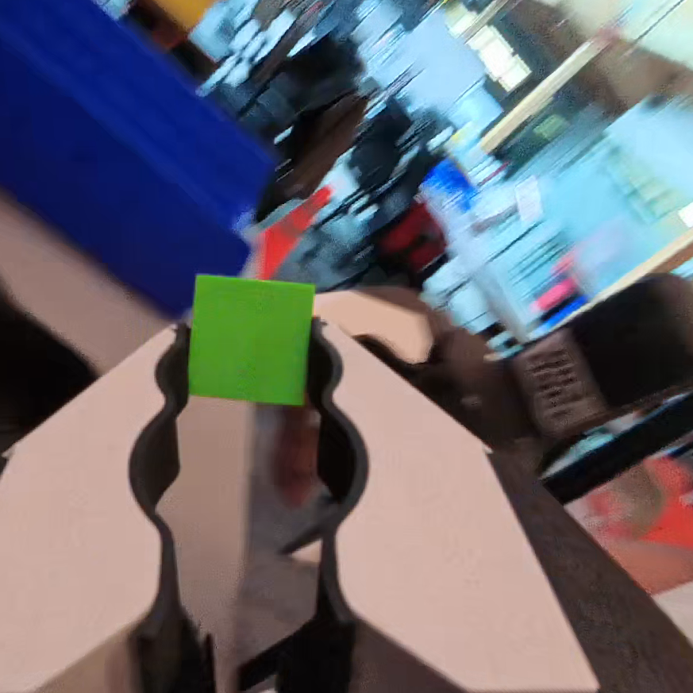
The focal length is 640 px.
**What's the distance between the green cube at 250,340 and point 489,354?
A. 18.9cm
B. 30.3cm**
A. 18.9cm

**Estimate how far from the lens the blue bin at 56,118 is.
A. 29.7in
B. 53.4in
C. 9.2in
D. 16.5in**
D. 16.5in

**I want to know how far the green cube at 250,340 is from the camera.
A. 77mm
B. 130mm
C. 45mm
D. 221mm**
B. 130mm

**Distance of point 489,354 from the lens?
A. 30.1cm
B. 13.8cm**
A. 30.1cm

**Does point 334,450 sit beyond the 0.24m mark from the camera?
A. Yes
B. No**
B. No

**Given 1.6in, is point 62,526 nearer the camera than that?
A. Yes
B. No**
B. No

